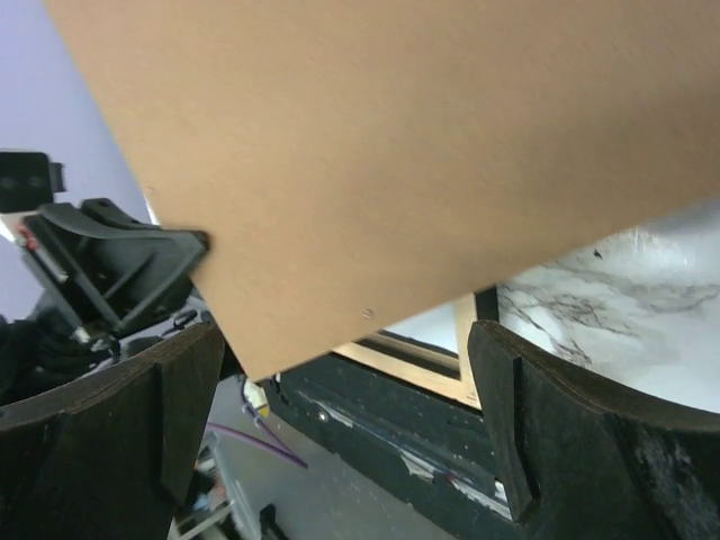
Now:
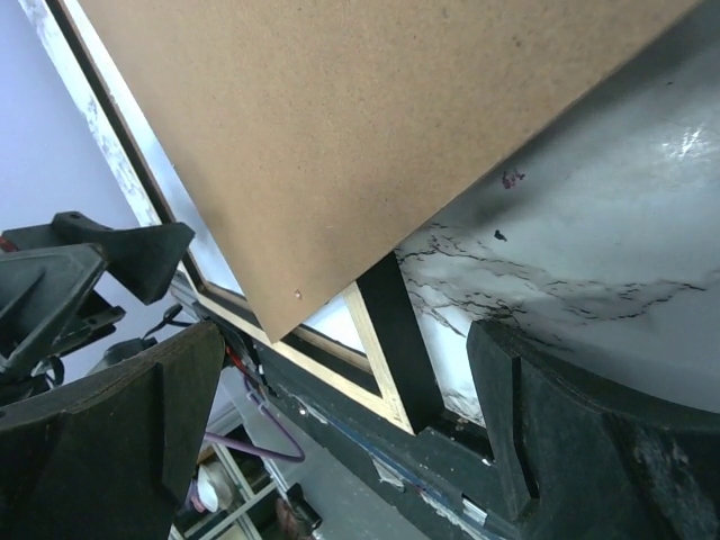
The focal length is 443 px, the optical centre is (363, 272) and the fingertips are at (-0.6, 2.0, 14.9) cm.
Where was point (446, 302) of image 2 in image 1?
[534, 303]
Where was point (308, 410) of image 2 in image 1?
[331, 414]
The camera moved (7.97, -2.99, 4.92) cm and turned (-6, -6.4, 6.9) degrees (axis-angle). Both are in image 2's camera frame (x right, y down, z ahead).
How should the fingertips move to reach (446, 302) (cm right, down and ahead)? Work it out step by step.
In image 1: (534, 303)
Lens distortion: small
Corrected for the turn = (534, 303) rotated by (6, 6.4, -6.9) degrees = (594, 232)
Parallax in x = 594 − 446 = 148 px
Pixels from centre = 594 − 363 = 231 px
Depth = (focal length × move right − pixels from centre × move ahead) / parallax = (443 × 7.97 − 231 × 4.92) / 148 = (3530.71 − 1136.52) / 148 = 2394.19 / 148 = 16.2 cm
Right of the camera = (x − centre x) × depth / focal length = (446 − 363) × 16.2 / 443 = 3.0 cm
Down from the camera = (y − centre y) × depth / focal length = (302 − 272) × 16.2 / 443 = 1.1 cm
From the fingertips = (right, down, depth) − fingertips = (3.0, 1.1, 16.2) − (-0.6, 2.0, 14.9) = (3.6, -0.9, 1.3) cm
Between the fingers? maybe
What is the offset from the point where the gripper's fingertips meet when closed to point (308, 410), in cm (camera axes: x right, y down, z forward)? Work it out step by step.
In image 1: (331, 414)
Lens distortion: small
Corrected for the turn = (331, 414) rotated by (6, 6.4, -6.9) degrees = (395, 364)
Parallax in x = 395 − 308 = 87 px
Pixels from centre = 395 − 363 = 32 px
Depth = (focal length × move right − pixels from centre × move ahead) / parallax = (443 × 7.97 − 32 × 4.92) / 87 = (3530.71 − 157.44) / 87 = 3373.27 / 87 = 38.8 cm
Right of the camera = (x − centre x) × depth / focal length = (308 − 363) × 38.8 / 443 = -4.8 cm
Down from the camera = (y − centre y) × depth / focal length = (410 − 272) × 38.8 / 443 = 12.1 cm
From the fingertips = (right, down, depth) − fingertips = (-4.8, 12.1, 38.8) − (-0.6, 2.0, 14.9) = (-4.2, 10.1, 23.9) cm
Between the fingers? no
